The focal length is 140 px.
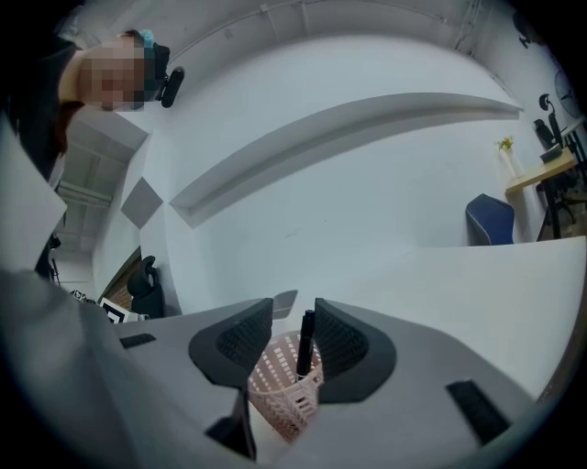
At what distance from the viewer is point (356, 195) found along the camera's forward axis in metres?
0.61

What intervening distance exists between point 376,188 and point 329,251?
380 millimetres

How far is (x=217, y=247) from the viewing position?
2.402ft

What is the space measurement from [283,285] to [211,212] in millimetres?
609

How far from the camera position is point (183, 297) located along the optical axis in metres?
0.56

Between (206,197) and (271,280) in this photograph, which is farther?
(206,197)

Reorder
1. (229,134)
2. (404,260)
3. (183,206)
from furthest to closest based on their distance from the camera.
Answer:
(183,206), (229,134), (404,260)

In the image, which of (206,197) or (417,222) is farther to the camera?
(206,197)

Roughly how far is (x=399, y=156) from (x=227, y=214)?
1.01 metres

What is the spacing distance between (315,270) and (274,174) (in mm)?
537

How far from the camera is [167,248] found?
587mm

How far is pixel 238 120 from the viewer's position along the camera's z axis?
0.63 meters

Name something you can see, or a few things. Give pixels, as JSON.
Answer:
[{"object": "pink mesh pen holder", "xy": [281, 394]}, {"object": "black marker", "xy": [305, 344]}]

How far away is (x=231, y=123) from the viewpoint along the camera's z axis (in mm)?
634

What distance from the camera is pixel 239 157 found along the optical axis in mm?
635

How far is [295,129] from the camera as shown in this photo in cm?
59.4

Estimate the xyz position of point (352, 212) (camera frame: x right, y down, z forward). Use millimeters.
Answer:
(268, -87, 602)

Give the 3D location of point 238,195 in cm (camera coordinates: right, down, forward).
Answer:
(-32.0, -20.9, 74.6)
